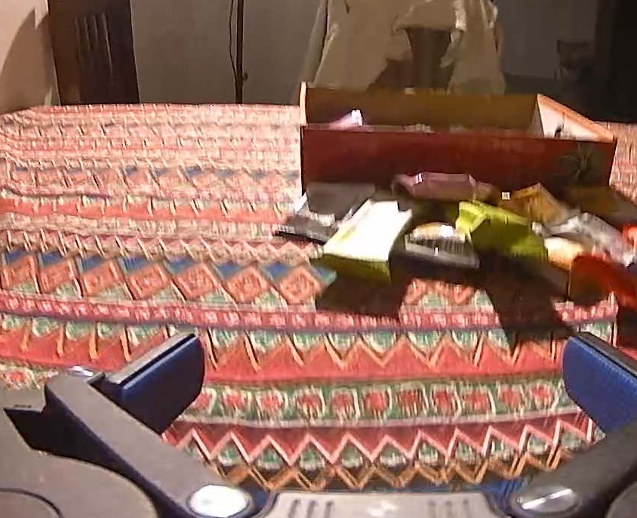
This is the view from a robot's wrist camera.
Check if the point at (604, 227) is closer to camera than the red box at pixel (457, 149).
Yes.
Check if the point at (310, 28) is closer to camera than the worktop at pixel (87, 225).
No.
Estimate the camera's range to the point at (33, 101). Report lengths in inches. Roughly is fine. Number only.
36
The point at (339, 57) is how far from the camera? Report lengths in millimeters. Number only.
1444
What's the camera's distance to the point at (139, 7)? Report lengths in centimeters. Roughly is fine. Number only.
140
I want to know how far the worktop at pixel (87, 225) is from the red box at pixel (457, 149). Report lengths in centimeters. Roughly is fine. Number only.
35
